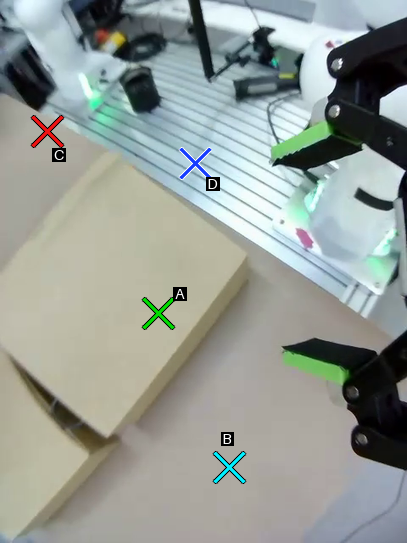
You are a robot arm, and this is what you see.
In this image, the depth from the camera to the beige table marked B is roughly 339 mm.
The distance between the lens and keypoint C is 551 mm.
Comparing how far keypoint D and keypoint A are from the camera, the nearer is keypoint A.
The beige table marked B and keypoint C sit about 696 mm from each other.
